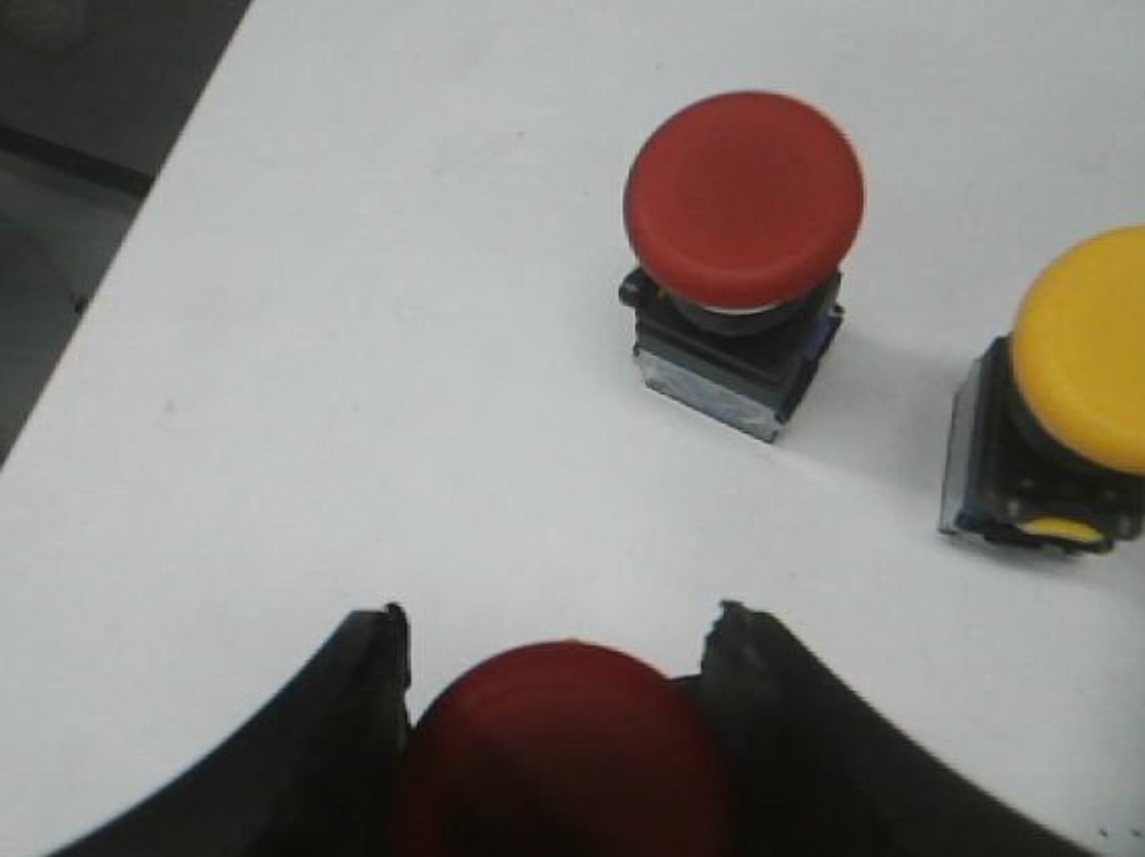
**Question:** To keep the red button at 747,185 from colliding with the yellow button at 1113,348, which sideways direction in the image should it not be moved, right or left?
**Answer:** right

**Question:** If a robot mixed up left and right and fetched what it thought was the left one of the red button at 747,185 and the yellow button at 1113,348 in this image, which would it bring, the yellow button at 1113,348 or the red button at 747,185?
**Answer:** the yellow button

